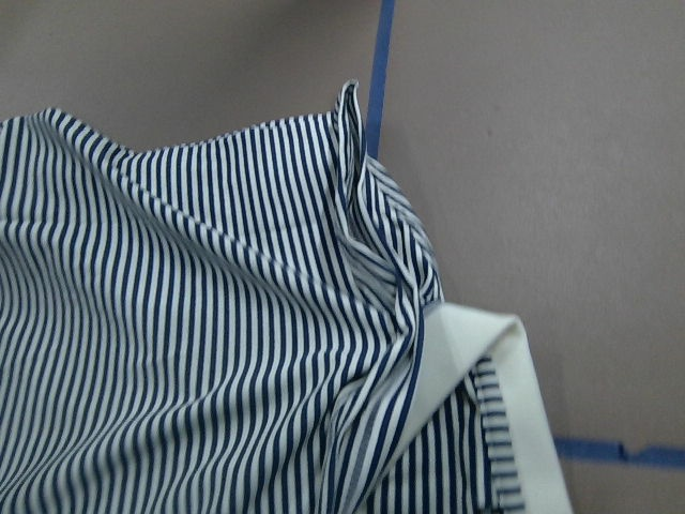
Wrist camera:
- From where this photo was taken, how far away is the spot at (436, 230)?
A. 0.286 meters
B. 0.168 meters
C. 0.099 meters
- A
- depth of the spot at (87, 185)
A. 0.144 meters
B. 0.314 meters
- B
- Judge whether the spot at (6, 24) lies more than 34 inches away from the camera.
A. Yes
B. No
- B
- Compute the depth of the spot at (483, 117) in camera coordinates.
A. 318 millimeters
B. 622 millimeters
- A
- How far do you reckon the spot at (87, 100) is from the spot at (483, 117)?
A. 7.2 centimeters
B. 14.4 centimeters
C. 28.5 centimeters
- C
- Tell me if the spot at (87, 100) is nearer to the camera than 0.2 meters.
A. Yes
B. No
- B
